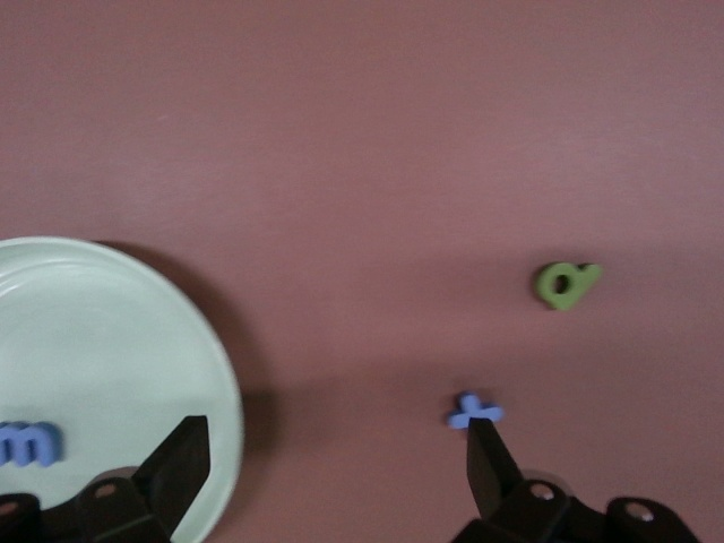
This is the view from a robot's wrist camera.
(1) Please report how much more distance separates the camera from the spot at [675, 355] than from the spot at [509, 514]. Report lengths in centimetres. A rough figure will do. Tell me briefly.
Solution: Roughly 16cm farther from the camera.
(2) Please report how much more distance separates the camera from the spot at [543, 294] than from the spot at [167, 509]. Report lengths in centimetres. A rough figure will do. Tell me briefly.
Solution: Roughly 13cm farther from the camera.
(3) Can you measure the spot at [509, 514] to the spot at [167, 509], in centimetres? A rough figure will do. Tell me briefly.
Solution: Around 9cm, point to point.
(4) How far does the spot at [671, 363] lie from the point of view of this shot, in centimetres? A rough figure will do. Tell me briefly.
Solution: I'd estimate 26cm.
